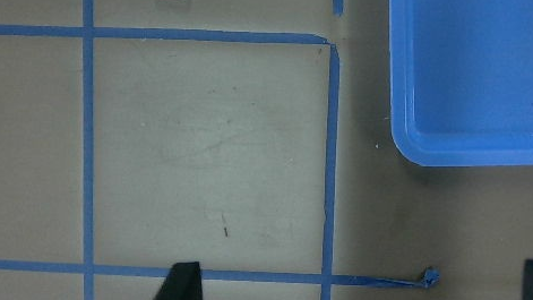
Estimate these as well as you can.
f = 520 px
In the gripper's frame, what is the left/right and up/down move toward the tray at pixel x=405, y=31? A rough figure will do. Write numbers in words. fifty-eight millimetres to the right, then sixty-four millimetres up
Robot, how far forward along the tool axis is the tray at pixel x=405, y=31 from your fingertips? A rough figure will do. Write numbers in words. three hundred twenty-three millimetres
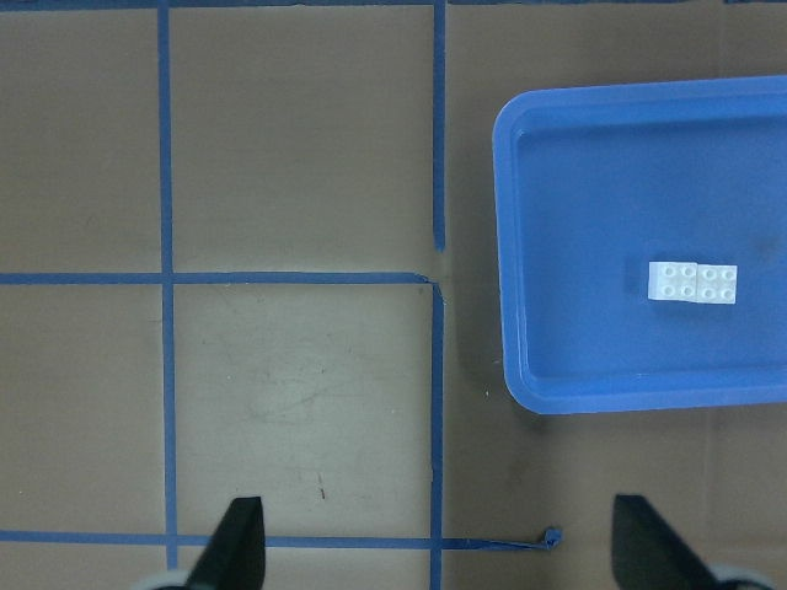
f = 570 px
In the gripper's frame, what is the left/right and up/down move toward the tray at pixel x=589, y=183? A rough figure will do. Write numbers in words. one hundred fifty-one millimetres to the right, then one hundred seventeen millimetres up
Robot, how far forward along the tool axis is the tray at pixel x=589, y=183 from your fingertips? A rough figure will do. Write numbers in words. three hundred forty-eight millimetres
